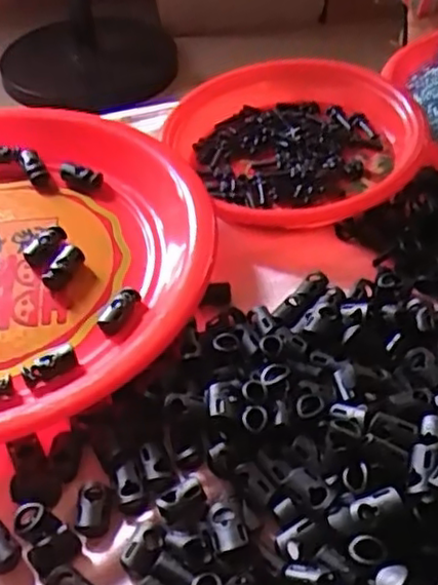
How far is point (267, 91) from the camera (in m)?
0.41
